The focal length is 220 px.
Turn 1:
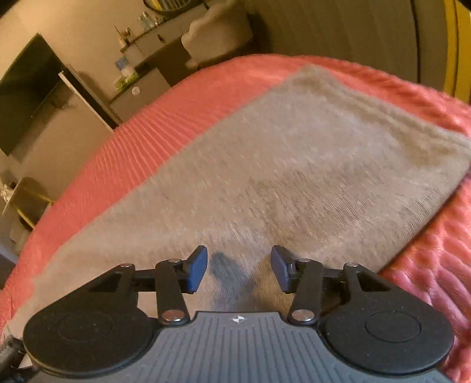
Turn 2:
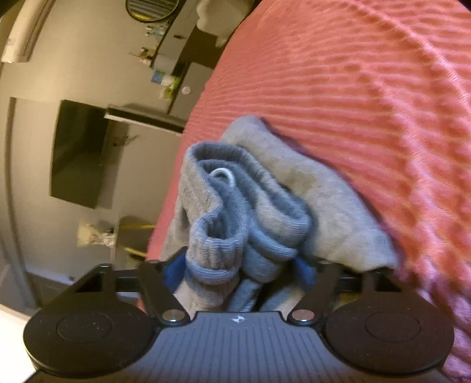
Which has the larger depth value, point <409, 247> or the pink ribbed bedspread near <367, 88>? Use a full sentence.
Of the two, point <409, 247> and the pink ribbed bedspread near <367, 88>, the farther is the pink ribbed bedspread near <367, 88>.
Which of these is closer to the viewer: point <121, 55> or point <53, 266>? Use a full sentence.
Between point <121, 55> and point <53, 266>, the one more in the foreground is point <121, 55>.
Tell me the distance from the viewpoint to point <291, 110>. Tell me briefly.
The depth of point <291, 110> is 21.8 centimeters.
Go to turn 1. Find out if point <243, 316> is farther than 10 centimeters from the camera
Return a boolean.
false
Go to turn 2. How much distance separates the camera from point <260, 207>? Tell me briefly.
The camera is separated from point <260, 207> by 11.9 centimeters.
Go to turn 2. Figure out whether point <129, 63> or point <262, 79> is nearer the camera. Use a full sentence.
Of point <262, 79> and point <129, 63>, the shallower in depth is point <262, 79>.
